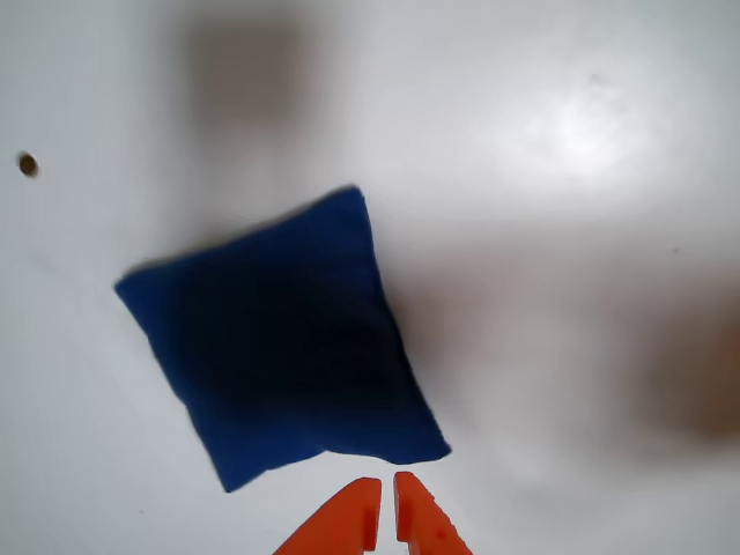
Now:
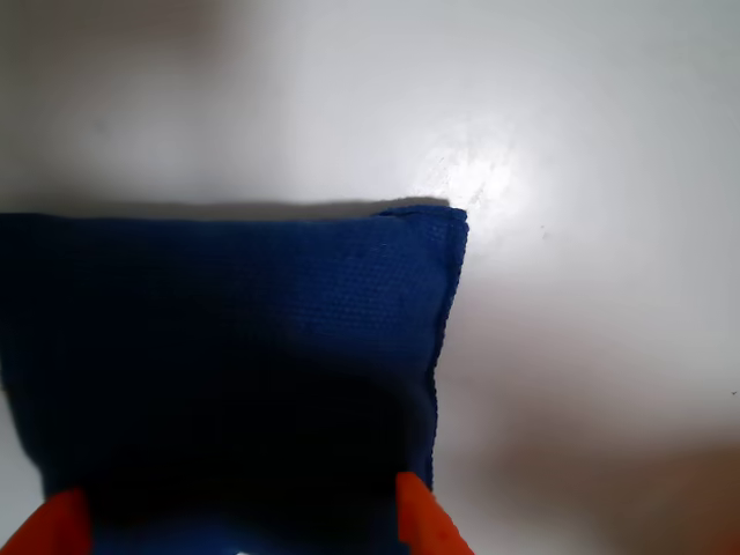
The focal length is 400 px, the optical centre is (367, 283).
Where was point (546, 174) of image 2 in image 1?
[442, 137]
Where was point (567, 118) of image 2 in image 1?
[438, 94]
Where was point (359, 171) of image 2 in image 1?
[317, 184]
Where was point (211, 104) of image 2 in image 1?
[222, 178]
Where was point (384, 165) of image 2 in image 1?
[330, 175]
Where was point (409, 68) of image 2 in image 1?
[320, 110]
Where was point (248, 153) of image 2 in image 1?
[251, 198]
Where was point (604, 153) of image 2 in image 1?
[478, 105]
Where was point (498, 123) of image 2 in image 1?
[392, 118]
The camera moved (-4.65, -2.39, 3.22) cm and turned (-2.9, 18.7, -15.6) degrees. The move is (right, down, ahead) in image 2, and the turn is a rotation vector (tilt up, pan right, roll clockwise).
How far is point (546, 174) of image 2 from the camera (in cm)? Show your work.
Match in image 1: (442, 137)
Lens distortion: small
Without the rotation = (442, 137) rotated by (2.9, -18.7, 15.6) degrees = (351, 125)
Disparity in x = 351 - 546 = -195 px
Pixels from centre = 351 - 367 = -16 px
Depth = (focal length * move right - pixels from centre * move ahead) / disparity = (400 * (-4.65) - (-16) * 3.22) / (-195) = (-1860 - (-51.52)) / (-195) = -1808.48 / (-195) = 9.3 cm
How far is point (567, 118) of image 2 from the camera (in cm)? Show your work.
Match in image 1: (438, 94)
Lens distortion: small
Without the rotation = (438, 94) rotated by (2.9, -18.7, 15.6) degrees = (359, 82)
Disparity in x = 359 - 567 = -208 px
Pixels from centre = 359 - 367 = -8 px
Depth = (focal length * move right - pixels from centre * move ahead) / disparity = (400 * (-4.65) - (-8) * 3.22) / (-208) = (-1860 - (-25.76)) / (-208) = -1834.24 / (-208) = 8.8 cm
